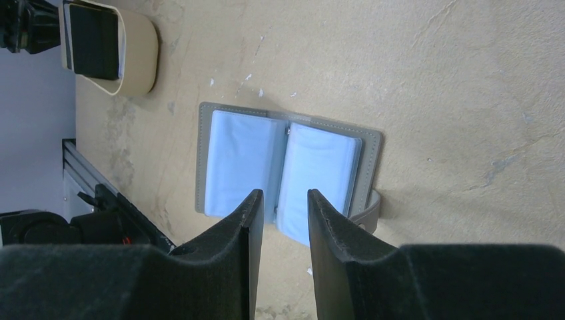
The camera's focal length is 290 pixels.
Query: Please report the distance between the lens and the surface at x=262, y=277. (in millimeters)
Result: 291
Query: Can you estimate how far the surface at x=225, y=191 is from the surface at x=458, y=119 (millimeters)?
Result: 180
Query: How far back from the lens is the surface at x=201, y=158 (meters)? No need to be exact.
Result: 0.25
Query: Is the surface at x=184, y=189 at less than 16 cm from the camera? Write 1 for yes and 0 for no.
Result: 0
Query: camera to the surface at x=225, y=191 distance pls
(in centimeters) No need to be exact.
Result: 25
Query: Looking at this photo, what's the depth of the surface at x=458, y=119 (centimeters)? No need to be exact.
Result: 17
